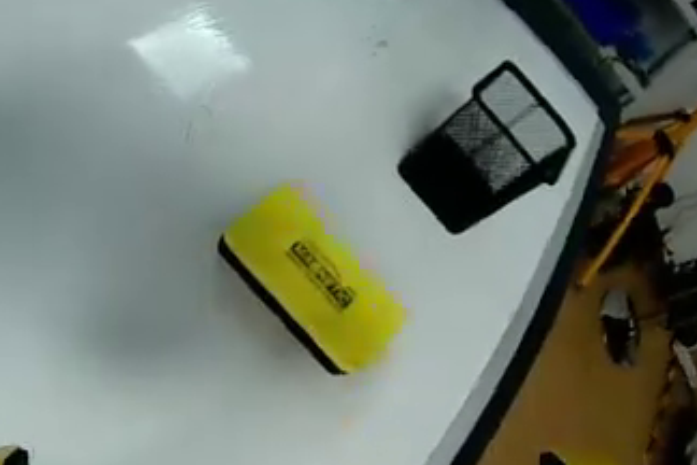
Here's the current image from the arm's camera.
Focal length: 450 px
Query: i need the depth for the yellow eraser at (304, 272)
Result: About 24.7 cm
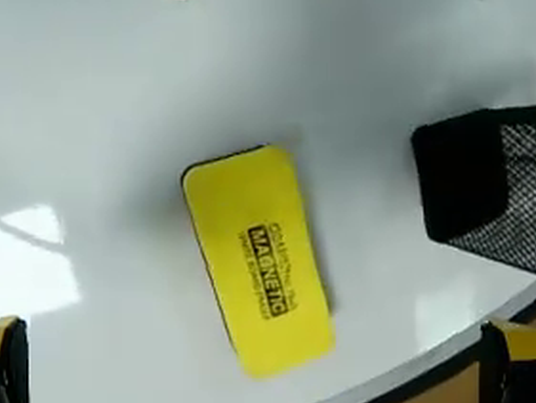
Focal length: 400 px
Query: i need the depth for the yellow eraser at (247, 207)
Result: About 17.5 cm
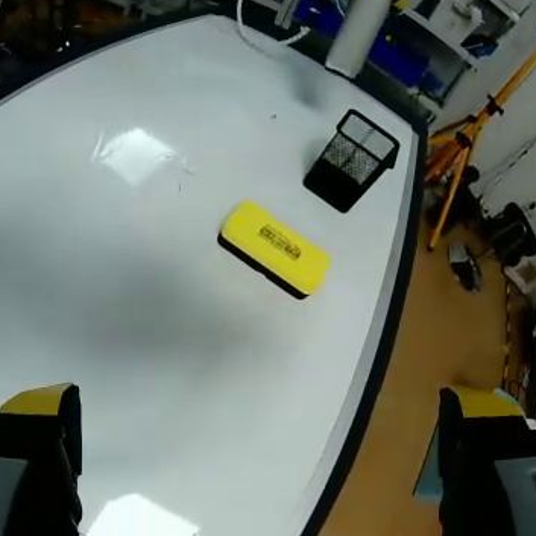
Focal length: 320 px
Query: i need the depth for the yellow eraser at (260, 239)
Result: About 30.8 cm
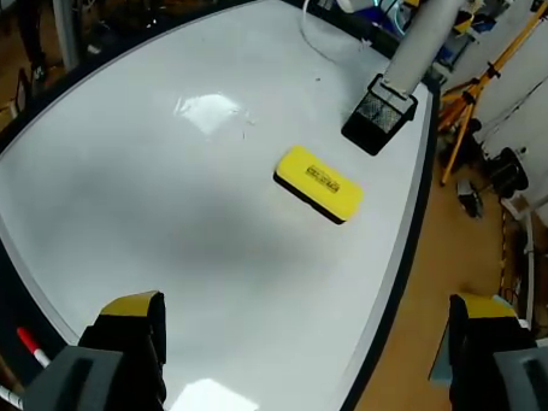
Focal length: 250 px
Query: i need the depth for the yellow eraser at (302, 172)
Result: About 30.9 cm
